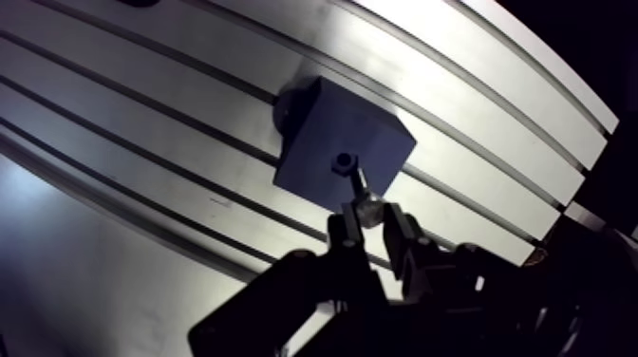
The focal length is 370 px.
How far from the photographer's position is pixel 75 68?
0.293 meters

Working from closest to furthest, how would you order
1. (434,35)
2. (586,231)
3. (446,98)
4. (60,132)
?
(434,35) < (446,98) < (60,132) < (586,231)

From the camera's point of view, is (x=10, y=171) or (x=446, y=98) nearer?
(x=446, y=98)

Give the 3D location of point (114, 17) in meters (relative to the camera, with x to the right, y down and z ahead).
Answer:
(-0.171, -0.147, 0.269)

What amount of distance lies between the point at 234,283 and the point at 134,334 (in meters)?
0.187

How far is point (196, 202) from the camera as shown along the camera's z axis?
0.344m

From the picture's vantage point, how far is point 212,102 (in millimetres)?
303

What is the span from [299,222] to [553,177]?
0.272 m

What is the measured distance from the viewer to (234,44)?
11.07 inches

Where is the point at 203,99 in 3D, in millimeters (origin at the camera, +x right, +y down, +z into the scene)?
(-88, -72, 302)

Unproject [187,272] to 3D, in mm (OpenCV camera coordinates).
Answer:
(-125, 95, 365)

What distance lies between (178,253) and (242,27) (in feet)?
0.755

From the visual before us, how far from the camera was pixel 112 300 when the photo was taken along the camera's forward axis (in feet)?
1.285

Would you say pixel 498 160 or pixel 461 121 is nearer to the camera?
pixel 461 121

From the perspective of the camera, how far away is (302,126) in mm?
237

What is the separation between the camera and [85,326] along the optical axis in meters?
0.418

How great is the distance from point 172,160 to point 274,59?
0.135 m

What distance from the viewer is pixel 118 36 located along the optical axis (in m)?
0.278

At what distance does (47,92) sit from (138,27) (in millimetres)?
129

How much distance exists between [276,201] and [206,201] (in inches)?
2.70

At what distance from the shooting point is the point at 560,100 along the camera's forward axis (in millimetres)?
285

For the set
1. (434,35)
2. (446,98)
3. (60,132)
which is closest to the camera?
(434,35)
